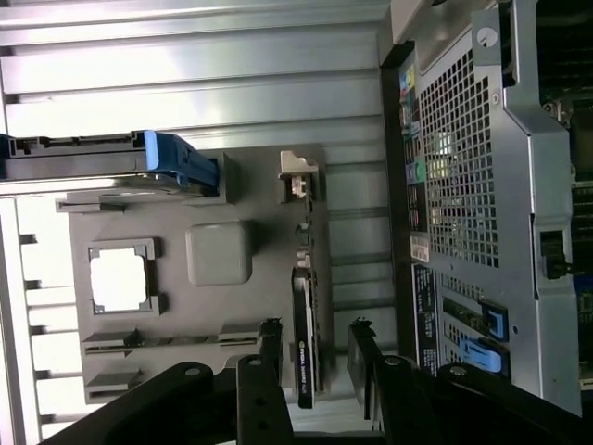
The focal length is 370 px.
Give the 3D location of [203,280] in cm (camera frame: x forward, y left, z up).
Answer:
(16.9, 4.3, -2.5)

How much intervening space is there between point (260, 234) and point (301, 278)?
8.1 cm

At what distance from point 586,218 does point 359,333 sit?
27.7 cm

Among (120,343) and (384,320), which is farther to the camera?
(384,320)

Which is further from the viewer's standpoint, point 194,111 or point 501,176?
point 194,111

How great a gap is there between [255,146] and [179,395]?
243 millimetres

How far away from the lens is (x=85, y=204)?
27.1 centimetres

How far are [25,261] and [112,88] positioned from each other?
0.554ft

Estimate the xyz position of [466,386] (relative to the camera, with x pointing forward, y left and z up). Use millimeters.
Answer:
(93, -44, -41)

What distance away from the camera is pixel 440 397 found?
95 mm

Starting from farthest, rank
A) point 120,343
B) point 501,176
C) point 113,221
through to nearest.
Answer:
point 113,221, point 120,343, point 501,176

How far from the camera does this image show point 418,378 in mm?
98

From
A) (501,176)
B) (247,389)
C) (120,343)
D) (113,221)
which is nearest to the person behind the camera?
(247,389)

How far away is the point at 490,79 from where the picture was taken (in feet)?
0.554

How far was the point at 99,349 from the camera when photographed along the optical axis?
286 mm

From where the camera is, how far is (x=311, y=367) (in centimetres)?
23.8

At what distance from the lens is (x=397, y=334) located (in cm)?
31.6

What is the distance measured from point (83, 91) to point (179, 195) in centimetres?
15.9

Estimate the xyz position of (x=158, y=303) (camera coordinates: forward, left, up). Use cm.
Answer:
(30.0, 11.3, -6.3)

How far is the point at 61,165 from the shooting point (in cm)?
15.7

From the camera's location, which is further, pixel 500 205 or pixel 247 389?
pixel 500 205

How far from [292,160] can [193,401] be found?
5.00 inches

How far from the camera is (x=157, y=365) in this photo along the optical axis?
0.312m
